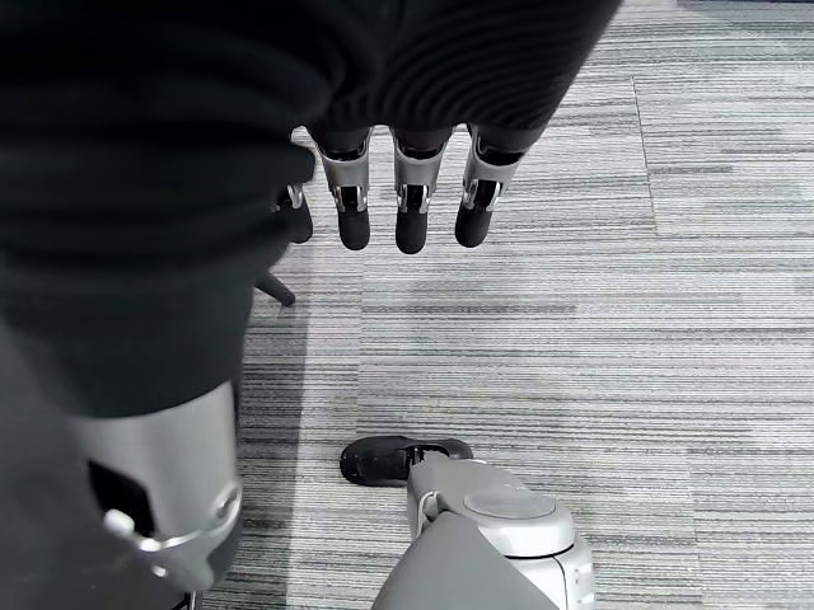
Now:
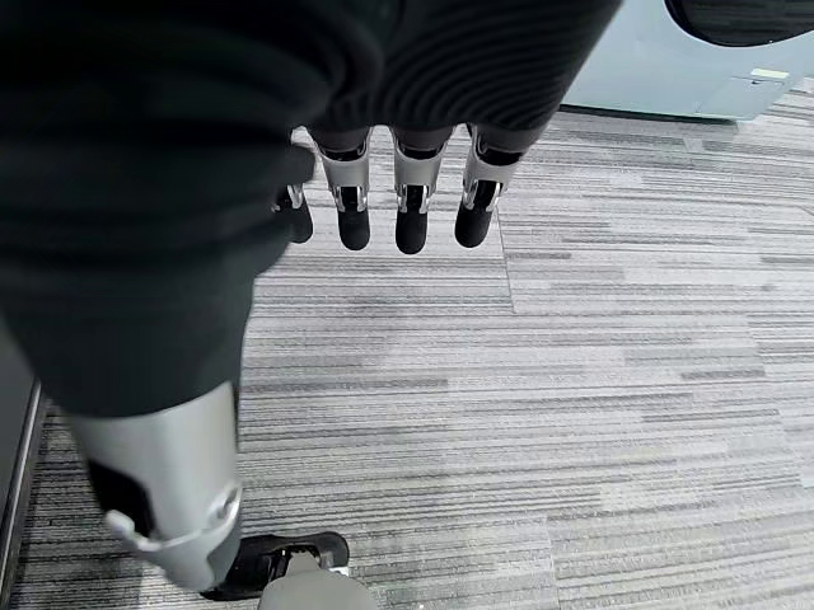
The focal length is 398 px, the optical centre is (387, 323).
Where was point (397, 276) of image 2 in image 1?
[520, 199]
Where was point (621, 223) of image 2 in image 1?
[798, 128]
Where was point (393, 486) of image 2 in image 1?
[515, 405]
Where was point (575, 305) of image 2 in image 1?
[735, 225]
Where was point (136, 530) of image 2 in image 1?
on the gripper
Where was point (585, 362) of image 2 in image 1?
[744, 289]
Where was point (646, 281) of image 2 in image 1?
out of view
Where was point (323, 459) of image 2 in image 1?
[447, 375]
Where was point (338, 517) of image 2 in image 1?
[462, 428]
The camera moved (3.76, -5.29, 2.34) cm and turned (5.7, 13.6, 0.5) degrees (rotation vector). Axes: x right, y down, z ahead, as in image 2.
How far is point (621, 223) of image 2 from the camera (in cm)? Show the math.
In image 1: (798, 128)
Lens distortion: too large to triangulate
Depth: about 74.7 cm
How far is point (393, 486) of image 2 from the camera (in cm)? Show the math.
In image 1: (515, 405)
Lens distortion: small
With the camera's turn undone = (515, 405) rotated by (-5.7, -13.6, -0.5) degrees = (419, 442)
Parallax in y = 442 - 486 = -44 px
Pixels from centre = 442 - 323 = 119 px
Depth = (focal length * move down - pixels from centre * move ahead) / parallax = (398 * (-5.29) - 119 * 2.34) / (-44) = (-2105.42 - 278.46) / (-44) = -2383.88 / (-44) = 54.2 cm
